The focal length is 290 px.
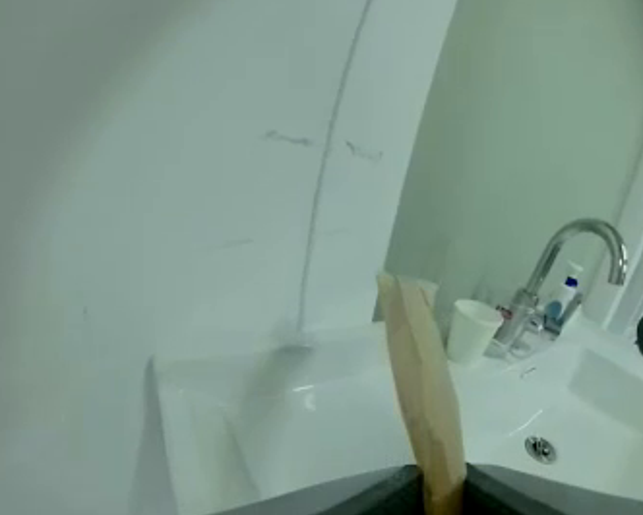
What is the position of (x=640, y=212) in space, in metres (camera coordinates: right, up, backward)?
(1.573, 0.367, -0.952)

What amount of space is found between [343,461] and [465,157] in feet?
1.791

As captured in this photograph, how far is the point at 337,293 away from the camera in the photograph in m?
0.328

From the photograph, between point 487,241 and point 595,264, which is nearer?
point 487,241

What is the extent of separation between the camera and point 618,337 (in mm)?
516

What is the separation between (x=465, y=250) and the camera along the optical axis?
0.595 m

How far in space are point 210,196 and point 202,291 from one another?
81 mm

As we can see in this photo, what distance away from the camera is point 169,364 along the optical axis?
261 millimetres

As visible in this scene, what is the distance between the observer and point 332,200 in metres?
0.296

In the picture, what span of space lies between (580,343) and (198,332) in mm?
729

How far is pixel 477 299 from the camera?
66.5 cm

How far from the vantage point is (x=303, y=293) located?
1.027 ft

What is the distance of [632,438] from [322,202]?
2.478 feet

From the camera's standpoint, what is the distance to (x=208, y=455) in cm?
19.8

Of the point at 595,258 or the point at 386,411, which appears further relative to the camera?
the point at 595,258

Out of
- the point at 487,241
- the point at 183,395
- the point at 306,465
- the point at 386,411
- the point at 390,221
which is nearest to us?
the point at 306,465

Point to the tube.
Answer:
(423, 403)

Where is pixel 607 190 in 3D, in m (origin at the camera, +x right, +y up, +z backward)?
(1.154, 0.378, -0.874)
